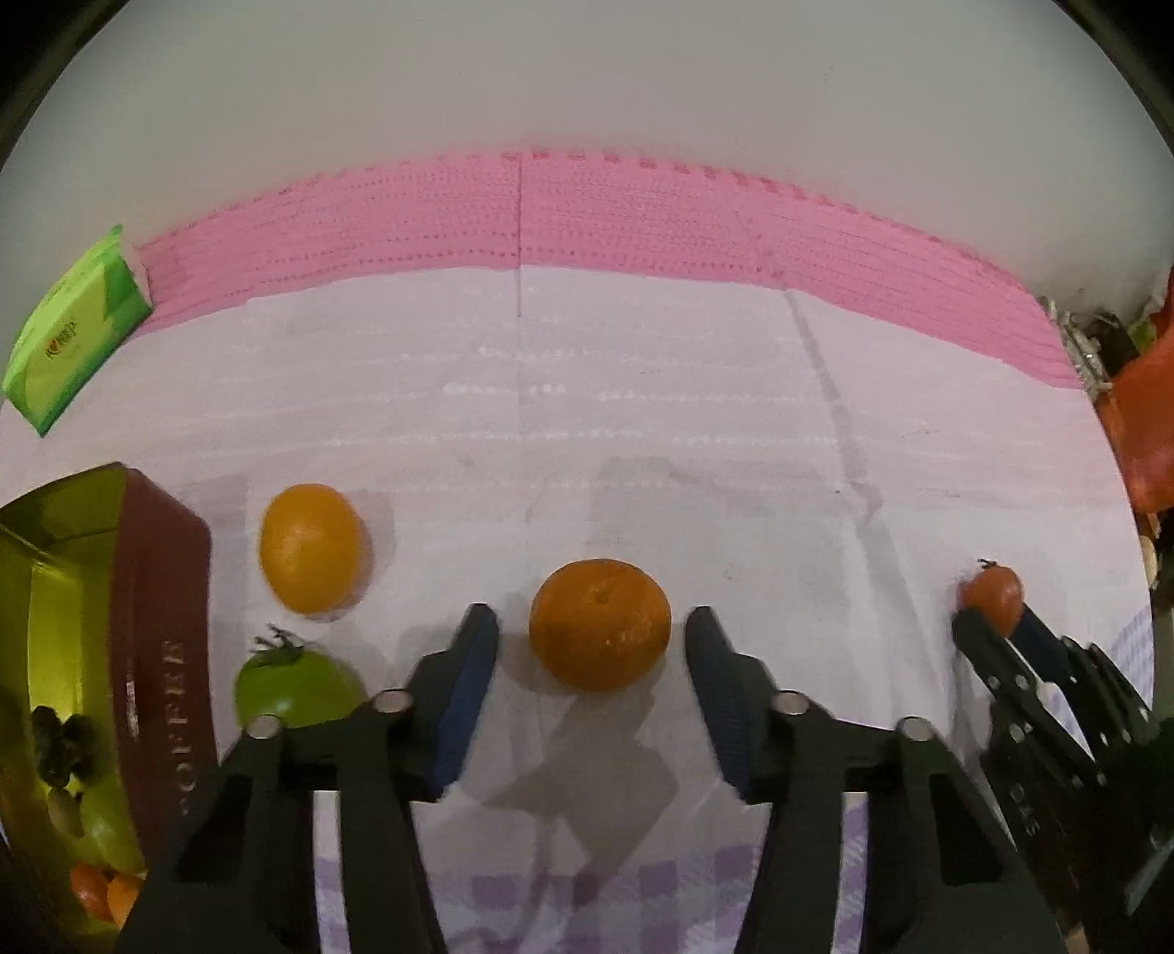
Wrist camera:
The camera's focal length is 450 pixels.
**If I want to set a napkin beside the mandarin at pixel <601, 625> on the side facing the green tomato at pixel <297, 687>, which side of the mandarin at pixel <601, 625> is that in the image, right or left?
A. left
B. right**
A

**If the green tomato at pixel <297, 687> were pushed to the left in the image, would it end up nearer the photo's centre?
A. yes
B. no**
B

